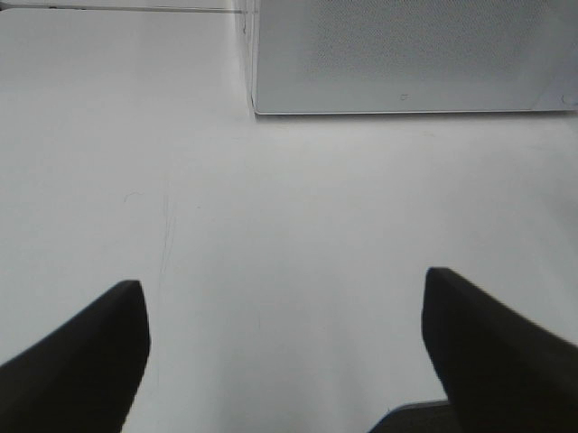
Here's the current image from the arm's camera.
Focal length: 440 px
Which is closer: the spot at (x=242, y=54), the spot at (x=563, y=41)?
The spot at (x=563, y=41), I think.

What distance is the spot at (x=413, y=338) from the camera at? Use cm.
37.7cm.

Of the two, the spot at (x=197, y=103) and the spot at (x=303, y=349), which is closest to the camera?
The spot at (x=303, y=349), by the look of it.

Distance of the spot at (x=563, y=41) relative to the spot at (x=58, y=118)? Use cm.
My estimate is 56.9cm.

Between the spot at (x=58, y=118) and the spot at (x=193, y=352), which is nearer the lens?
I'd say the spot at (x=193, y=352).

